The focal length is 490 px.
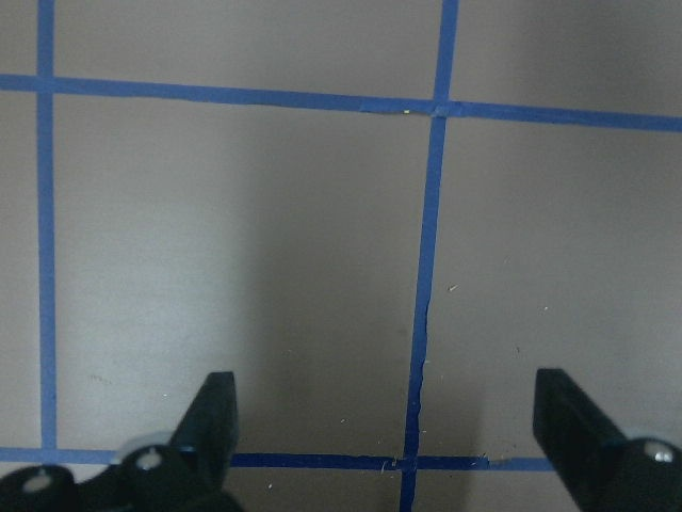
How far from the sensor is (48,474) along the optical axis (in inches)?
3.62

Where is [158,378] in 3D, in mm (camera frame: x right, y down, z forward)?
(-120, 78, 320)

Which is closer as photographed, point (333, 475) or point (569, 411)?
point (569, 411)

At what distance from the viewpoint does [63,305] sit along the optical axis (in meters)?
0.314

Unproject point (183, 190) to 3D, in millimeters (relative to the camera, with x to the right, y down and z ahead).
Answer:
(-101, -43, 314)

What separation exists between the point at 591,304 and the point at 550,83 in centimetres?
14.9

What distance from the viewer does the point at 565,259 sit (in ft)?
1.091

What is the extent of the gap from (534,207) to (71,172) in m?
0.298

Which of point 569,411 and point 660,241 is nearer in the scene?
point 569,411

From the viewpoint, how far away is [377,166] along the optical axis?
0.320 meters

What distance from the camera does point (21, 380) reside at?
1.036 ft

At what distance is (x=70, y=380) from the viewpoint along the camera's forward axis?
1.040 feet

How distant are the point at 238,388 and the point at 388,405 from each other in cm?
10.0

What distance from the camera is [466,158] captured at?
0.324m

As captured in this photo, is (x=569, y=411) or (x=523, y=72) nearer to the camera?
(x=569, y=411)

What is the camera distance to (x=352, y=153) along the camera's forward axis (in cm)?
31.8

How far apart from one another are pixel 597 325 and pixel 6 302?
387 millimetres

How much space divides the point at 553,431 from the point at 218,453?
83 millimetres

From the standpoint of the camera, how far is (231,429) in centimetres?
13.1

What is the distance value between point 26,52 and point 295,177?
0.181 metres

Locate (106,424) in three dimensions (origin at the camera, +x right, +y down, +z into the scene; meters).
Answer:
(-0.154, 0.108, 0.320)
